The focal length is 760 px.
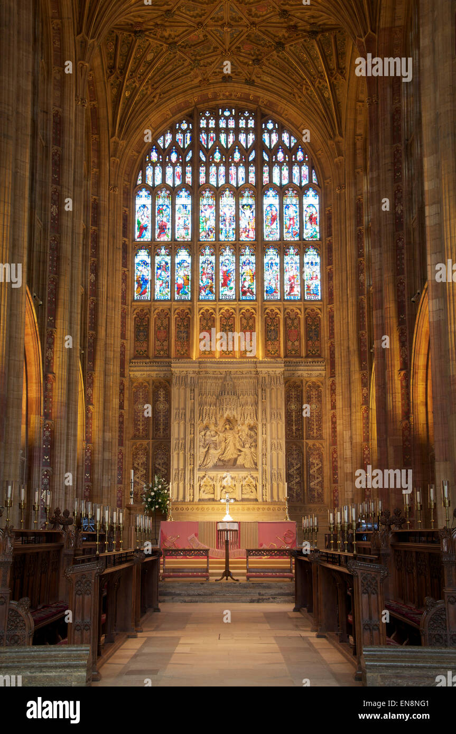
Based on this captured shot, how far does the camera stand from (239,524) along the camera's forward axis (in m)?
21.9

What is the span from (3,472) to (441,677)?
10.8m

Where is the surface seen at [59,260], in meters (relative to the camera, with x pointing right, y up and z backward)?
(-4.35, 2.75, -19.70)

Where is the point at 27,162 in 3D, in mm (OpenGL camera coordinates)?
(-3959, 4038, -15047)

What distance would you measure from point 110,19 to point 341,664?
752 inches

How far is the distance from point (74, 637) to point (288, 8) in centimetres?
2147

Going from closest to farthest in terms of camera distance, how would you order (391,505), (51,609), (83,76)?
(51,609) < (391,505) < (83,76)

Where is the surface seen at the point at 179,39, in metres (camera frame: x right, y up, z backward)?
(-1.59, 10.85, -25.25)

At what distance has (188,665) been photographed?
8.06 m

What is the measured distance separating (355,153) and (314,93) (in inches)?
106

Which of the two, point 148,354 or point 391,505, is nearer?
point 391,505

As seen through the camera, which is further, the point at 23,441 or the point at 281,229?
the point at 281,229

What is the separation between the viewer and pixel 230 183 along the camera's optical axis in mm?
27953

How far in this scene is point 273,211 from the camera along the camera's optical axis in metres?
27.8

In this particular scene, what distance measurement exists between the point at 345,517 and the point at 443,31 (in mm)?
8768

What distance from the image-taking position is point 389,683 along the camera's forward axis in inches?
156

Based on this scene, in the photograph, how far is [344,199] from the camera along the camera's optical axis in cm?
2586

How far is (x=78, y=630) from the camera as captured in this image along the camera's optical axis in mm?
7527

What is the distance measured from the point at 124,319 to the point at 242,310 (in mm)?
4161

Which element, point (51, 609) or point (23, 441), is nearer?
point (51, 609)

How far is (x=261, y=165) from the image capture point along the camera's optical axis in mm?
27938

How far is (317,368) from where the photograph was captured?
26234 mm

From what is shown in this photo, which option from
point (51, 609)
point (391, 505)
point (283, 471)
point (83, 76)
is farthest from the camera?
point (283, 471)
